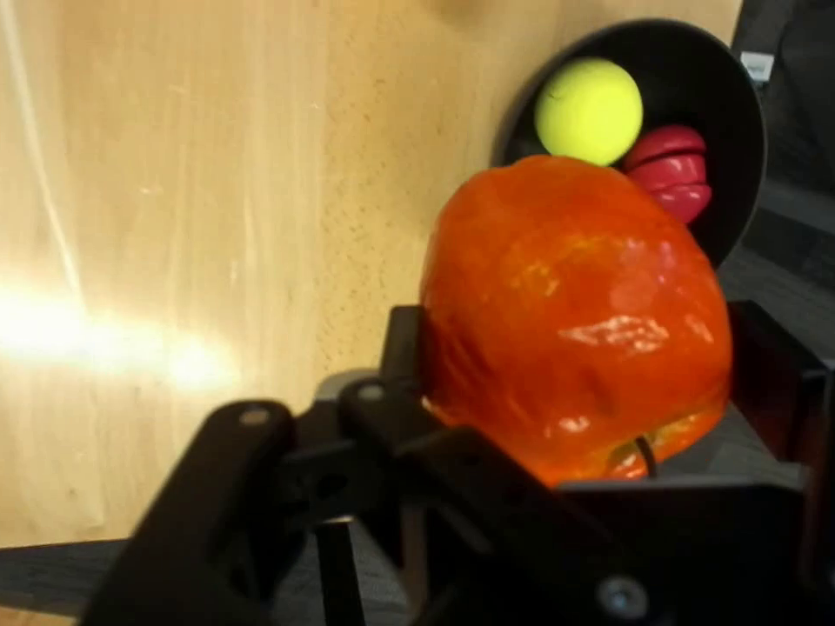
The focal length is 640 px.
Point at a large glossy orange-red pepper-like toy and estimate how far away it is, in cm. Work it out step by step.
Position in the image: (578, 287)
Opposite edges: (427, 325), (727, 311)
Apparent size = sqrt((727 - 427)^2 + (325 - 311)^2) = 300 px
Actual size: about 6.7 cm
Distance = focal length * actual size / apparent size = 640 * 6.7 / 300 = 14.3 cm
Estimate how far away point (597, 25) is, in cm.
37.9
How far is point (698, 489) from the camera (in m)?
0.094
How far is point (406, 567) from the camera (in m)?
0.106
